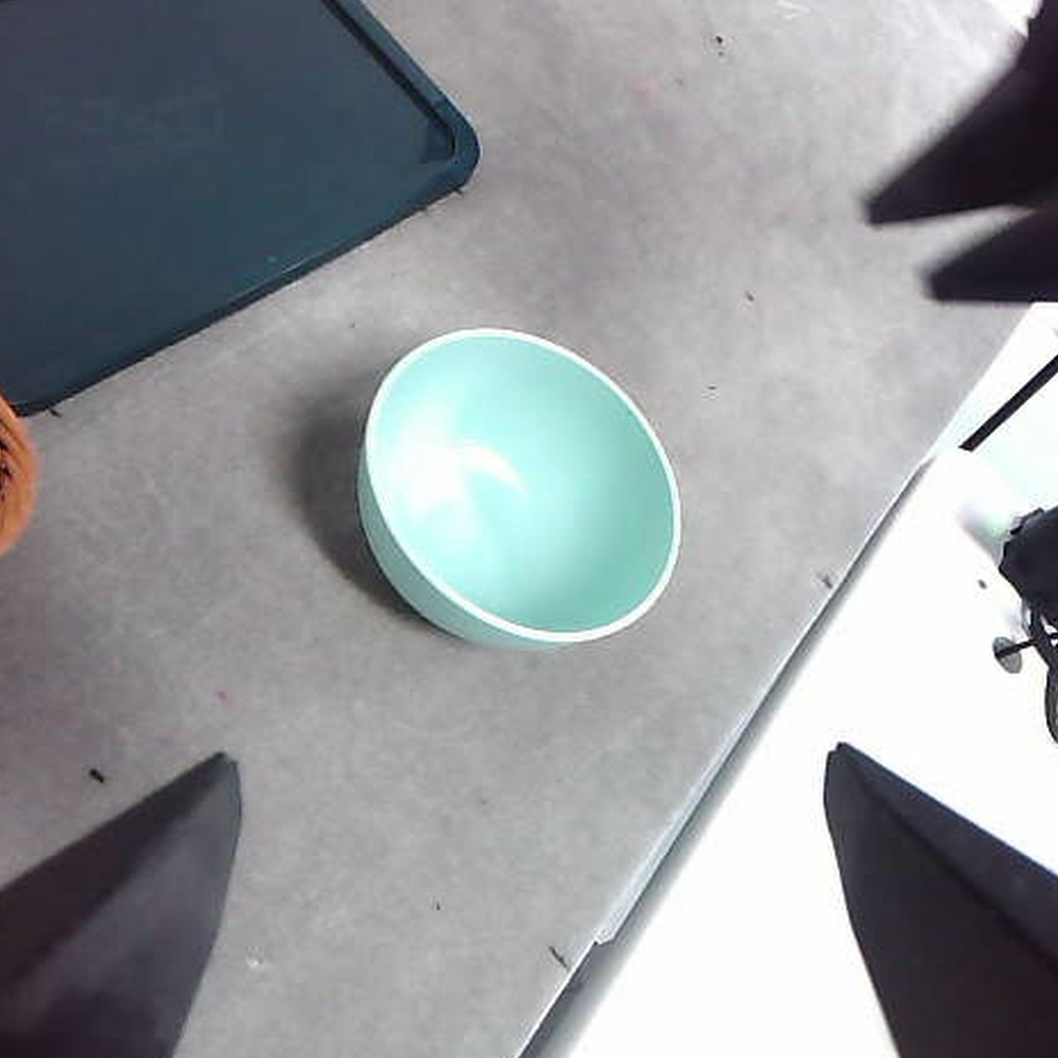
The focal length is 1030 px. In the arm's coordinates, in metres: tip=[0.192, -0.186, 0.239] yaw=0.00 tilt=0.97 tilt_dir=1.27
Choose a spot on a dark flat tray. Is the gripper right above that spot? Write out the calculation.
Dark flat tray: at (135, 142)
Going straight down, the gripper lands at: (237, 1007)
Error right in the picture ≈ -0.087 m
Error up in the picture ≈ 0.299 m
Picture right, in the arm's axes = (cos(yaw), sin(yaw)) = (cos(0.00), sin(0.00)) = (1.000, 0.000)
Picture up, in the arm's axes = (-sin(yaw), cos(yaw)) = (0.000, 1.000)
Move = error right × picture right + error up × picture up = -0.087 × (1.000, 0.000) + 0.299 × (0.000, 1.000) = (-0.087, 0.299) m
Target = tip + move = (0.192, -0.186) + (-0.087, 0.299) = (0.105, 0.113) m
Length of the move = √((-0.087)² + 0.299²) = 0.311 m
Lined up (within 0.02 m)? 0.311 ≥ 0.02, so no
